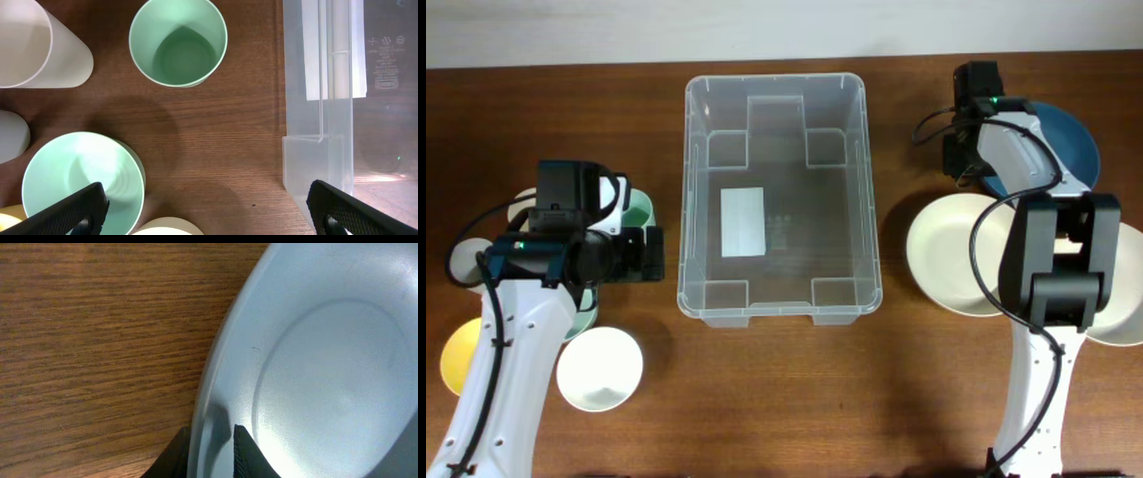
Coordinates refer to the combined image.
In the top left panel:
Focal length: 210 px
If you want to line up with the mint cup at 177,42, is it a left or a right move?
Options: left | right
left
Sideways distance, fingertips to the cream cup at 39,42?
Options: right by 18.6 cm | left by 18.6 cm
left by 18.6 cm
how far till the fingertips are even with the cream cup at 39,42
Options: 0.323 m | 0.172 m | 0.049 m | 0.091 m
0.172 m
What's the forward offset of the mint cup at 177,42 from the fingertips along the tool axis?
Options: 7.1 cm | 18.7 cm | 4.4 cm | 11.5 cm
18.7 cm
